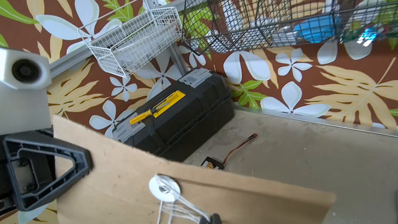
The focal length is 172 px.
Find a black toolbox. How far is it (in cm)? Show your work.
Location: (184, 116)
Edge pixels: (158, 93), (196, 149)
Size in the image = √((196 - 158)² + (149 - 93)²) = 68 px
True size ≈ 23.5 cm
Depth = focal length × true size / size in the image = 172 × 23.5 / 68 = 59.4 cm
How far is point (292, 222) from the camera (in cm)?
11.3
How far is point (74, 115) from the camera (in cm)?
55.3
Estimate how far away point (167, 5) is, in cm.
60.1
